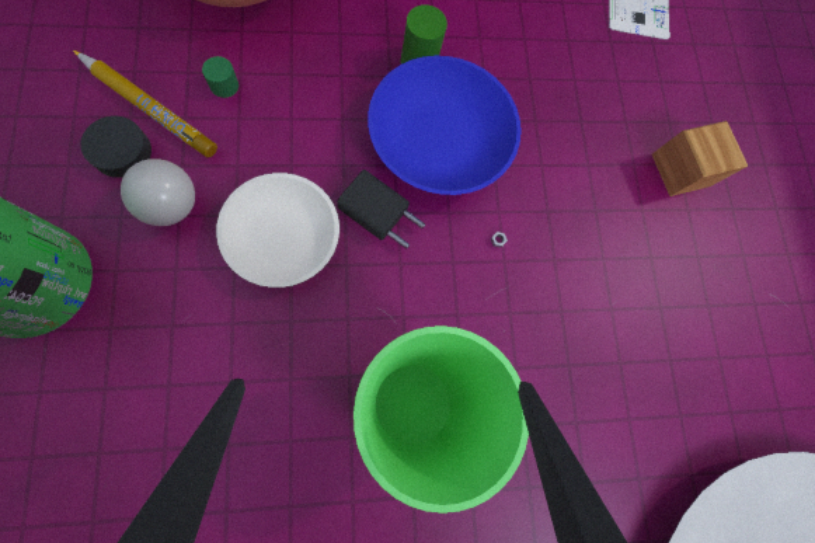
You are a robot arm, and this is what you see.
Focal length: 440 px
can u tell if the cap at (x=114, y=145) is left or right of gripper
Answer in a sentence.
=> I'd say left.
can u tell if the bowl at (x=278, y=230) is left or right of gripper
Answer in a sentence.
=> I'd say left.
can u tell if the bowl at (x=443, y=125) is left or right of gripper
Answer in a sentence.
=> I'd say right.
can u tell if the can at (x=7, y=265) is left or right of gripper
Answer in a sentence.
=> I'd say left.
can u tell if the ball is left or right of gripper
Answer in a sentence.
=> I'd say left.
